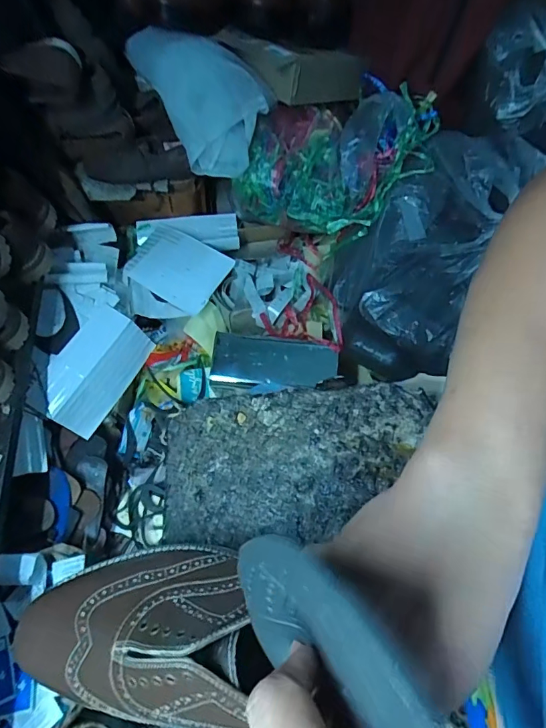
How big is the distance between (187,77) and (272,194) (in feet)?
0.734

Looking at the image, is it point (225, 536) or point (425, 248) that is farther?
point (425, 248)

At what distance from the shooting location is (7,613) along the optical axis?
0.652 meters

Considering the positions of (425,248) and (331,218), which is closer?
(425,248)

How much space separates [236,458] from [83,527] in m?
0.507

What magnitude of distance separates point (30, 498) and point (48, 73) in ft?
2.071

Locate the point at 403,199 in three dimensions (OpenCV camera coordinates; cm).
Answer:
(22.7, -28.6, 76.7)

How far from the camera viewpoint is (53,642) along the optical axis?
0.311 meters

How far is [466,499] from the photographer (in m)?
0.193

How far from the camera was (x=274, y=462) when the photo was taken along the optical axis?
15.35 inches

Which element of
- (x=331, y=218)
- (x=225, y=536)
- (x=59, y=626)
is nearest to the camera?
(x=59, y=626)

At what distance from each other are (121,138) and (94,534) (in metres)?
0.679

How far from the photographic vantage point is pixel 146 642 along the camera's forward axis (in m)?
0.257

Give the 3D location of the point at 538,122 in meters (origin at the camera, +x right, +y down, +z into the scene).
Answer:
(0.457, -0.417, 0.763)

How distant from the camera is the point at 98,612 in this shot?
0.987ft

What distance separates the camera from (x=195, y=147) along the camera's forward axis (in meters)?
0.732

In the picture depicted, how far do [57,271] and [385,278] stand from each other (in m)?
0.573

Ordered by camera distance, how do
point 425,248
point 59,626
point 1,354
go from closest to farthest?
point 59,626 → point 1,354 → point 425,248

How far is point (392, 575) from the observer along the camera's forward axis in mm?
202

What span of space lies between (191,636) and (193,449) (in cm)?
18.1

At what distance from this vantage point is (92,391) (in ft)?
2.555

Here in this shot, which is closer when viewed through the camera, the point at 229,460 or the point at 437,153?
the point at 229,460

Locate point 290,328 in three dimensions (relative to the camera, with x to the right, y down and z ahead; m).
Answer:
(0.033, -0.069, 0.849)
